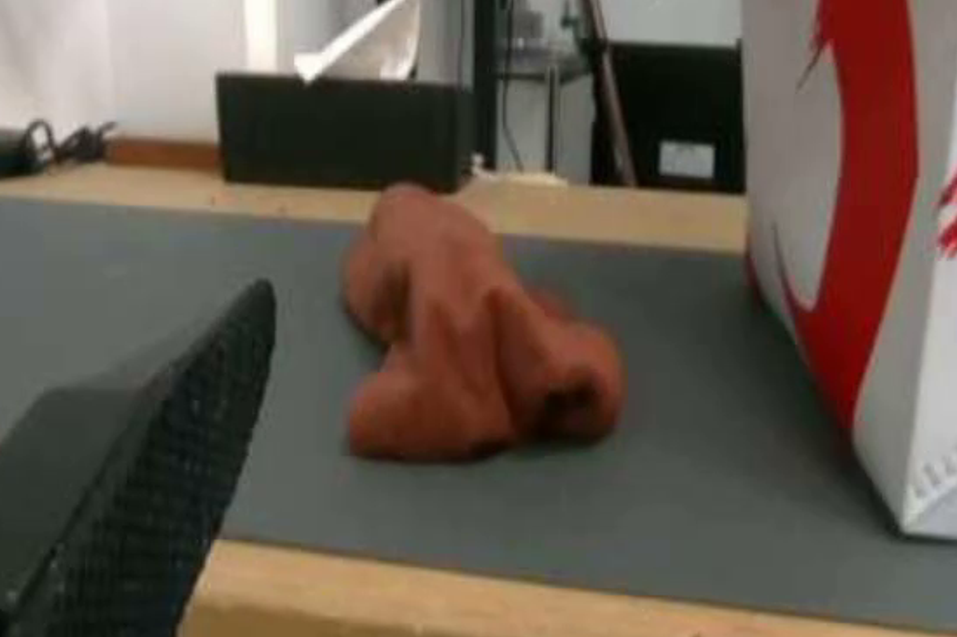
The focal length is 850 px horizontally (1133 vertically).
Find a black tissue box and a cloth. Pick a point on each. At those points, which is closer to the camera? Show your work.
Black tissue box: at (327, 133), depth ≈ 80.2 cm
Cloth: at (489, 368), depth ≈ 31.7 cm
Comparison: 31.7 < 80.2
Answer: cloth
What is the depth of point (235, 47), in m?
0.903
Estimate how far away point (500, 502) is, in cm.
28.4
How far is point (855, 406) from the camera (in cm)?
31.5
